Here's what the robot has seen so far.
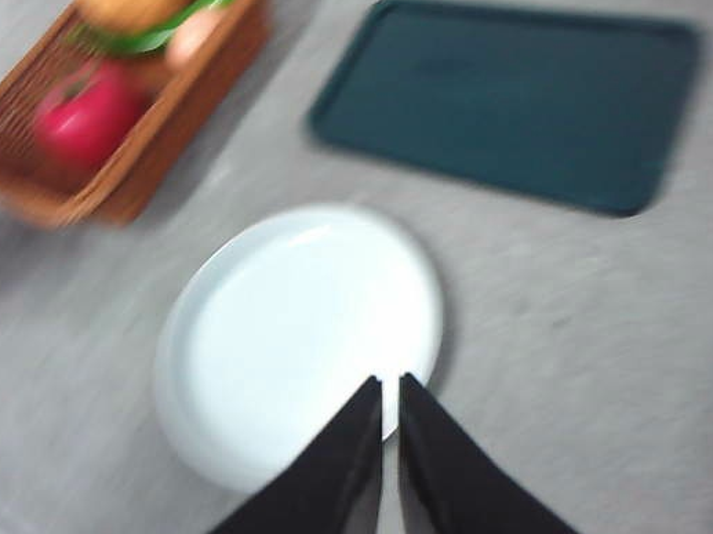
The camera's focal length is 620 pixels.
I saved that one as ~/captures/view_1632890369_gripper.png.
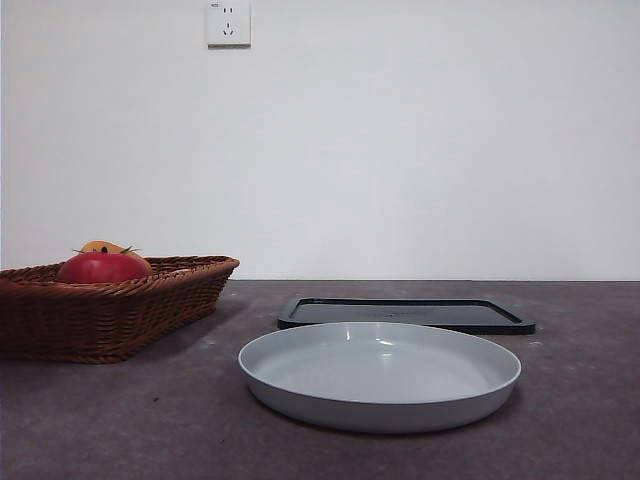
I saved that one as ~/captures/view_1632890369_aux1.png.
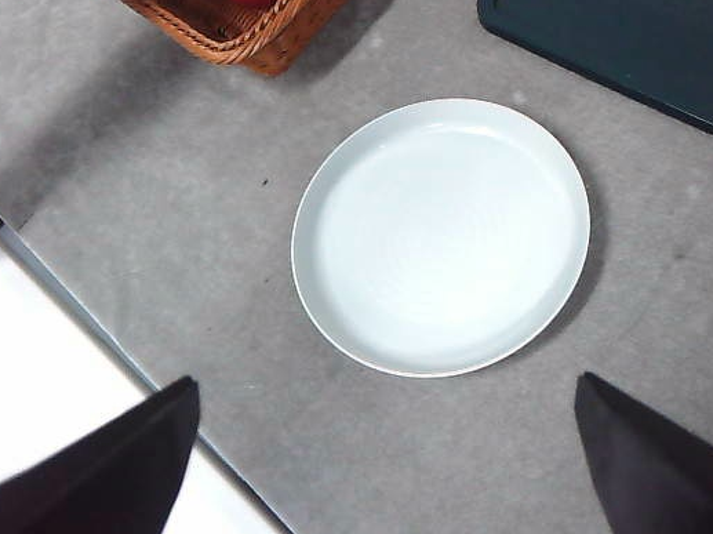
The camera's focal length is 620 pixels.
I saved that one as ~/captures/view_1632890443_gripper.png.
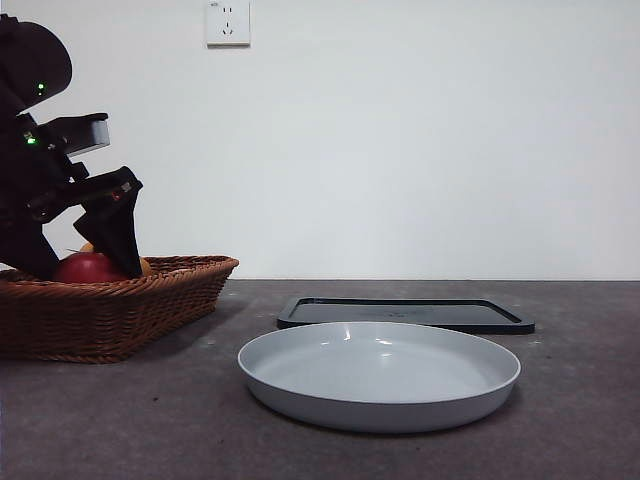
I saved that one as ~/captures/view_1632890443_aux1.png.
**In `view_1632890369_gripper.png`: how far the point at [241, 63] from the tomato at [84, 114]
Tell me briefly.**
Around 13.5 centimeters.

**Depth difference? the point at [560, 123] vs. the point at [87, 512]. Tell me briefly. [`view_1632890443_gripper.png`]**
Looks like 30.6 centimeters.

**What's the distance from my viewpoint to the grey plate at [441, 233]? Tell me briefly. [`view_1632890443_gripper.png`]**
39.0 centimeters, roughly.

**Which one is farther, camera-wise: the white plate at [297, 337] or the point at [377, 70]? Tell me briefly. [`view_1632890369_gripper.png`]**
The farther one is the point at [377, 70].

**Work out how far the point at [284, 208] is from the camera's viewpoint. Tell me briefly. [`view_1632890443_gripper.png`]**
About 44.3 centimeters.

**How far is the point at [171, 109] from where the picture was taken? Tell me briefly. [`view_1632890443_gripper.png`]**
About 51.4 centimeters.

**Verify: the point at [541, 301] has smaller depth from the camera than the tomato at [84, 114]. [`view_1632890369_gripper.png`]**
Yes.

